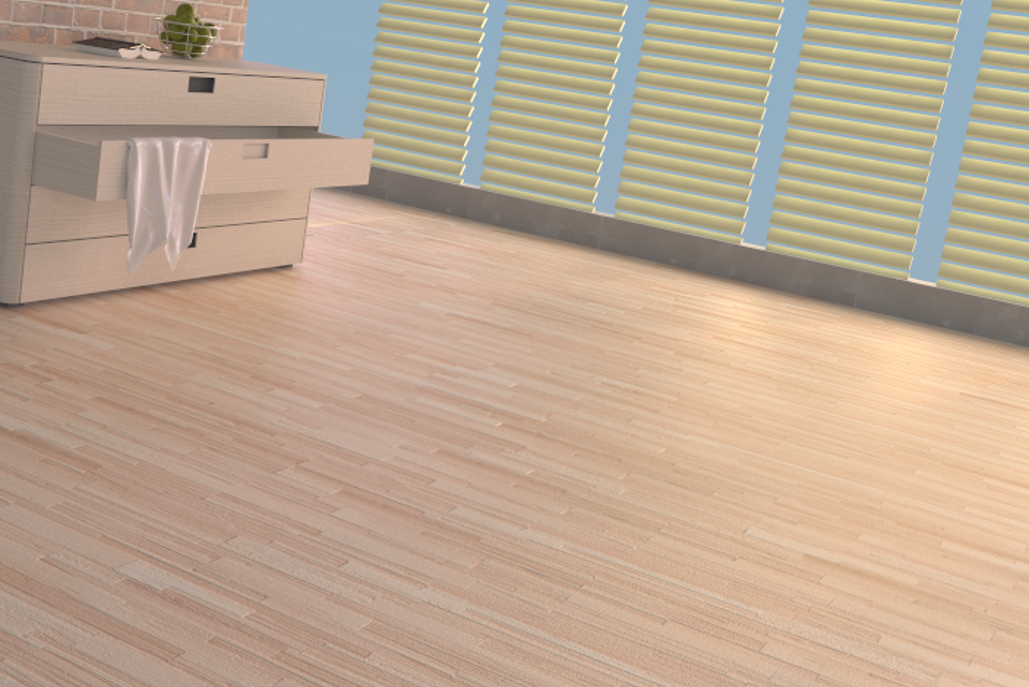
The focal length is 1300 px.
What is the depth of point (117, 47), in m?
3.447
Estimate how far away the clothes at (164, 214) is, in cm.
317.6
